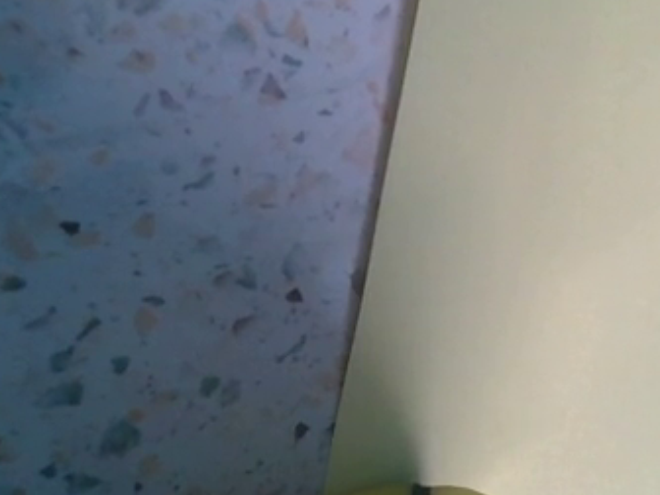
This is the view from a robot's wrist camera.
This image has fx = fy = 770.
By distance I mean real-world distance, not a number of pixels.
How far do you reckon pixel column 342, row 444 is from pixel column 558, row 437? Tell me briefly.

Roughly 3.6cm in a straight line.

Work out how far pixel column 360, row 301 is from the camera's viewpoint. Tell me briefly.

Maybe 8.1cm.

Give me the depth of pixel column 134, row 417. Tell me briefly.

About 7.3cm.

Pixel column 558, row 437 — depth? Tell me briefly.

I'd estimate 10.4cm.

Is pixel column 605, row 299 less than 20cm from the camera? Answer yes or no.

yes

